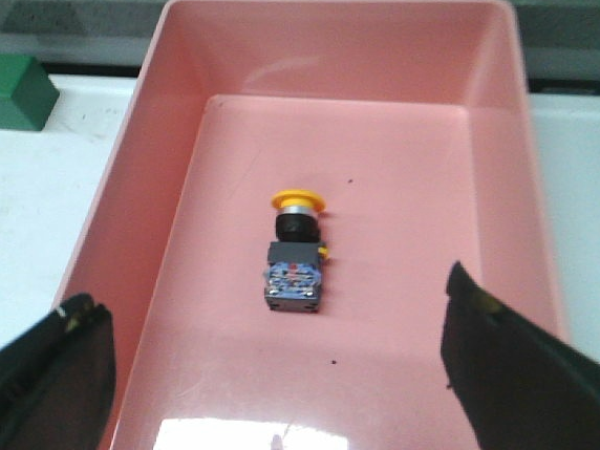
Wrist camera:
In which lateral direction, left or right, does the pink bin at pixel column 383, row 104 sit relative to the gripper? Right
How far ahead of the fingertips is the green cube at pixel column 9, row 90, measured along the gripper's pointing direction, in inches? Approximately 13 inches
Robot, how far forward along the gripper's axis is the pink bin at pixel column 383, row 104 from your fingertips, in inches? Approximately 13 inches
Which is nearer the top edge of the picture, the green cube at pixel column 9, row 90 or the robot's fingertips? The green cube at pixel column 9, row 90
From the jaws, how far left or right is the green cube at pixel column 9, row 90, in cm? Left by 21 centimetres
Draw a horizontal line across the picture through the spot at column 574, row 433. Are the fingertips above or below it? Above
